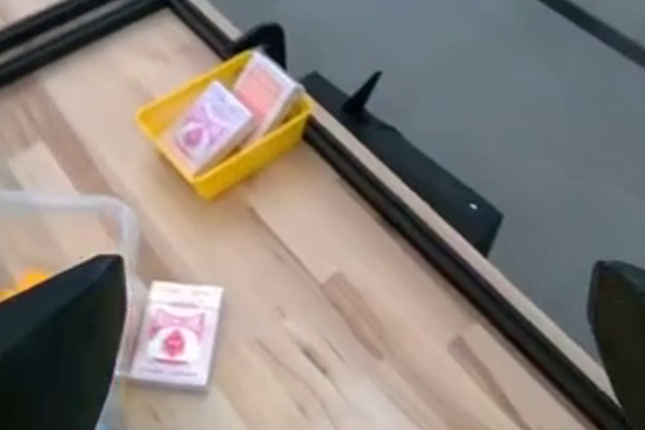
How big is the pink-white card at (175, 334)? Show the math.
True size: about 8.7 cm
Edge pixels: (167, 384), (183, 286)
Apparent size = sqrt((183 - 167)^2 + (384 - 286)^2) = 99 px
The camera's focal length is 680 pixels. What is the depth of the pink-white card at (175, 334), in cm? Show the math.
Distance from the camera = focal length * true size / apparent size = 680 * 8.7 / 99 = 59.8 cm
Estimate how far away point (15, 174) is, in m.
0.71
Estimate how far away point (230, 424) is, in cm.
56.1
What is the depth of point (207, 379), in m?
0.58
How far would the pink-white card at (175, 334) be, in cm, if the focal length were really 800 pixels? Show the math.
Distance from the camera = focal length * true size / apparent size = 800 * 8.7 / 99 = 70.3 cm
